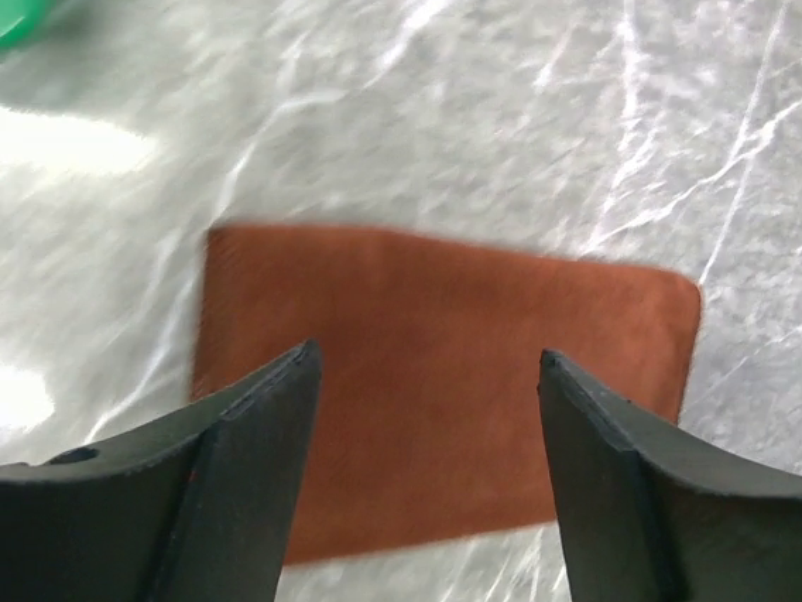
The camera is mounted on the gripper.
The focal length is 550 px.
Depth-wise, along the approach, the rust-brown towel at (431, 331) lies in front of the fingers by 3 in.
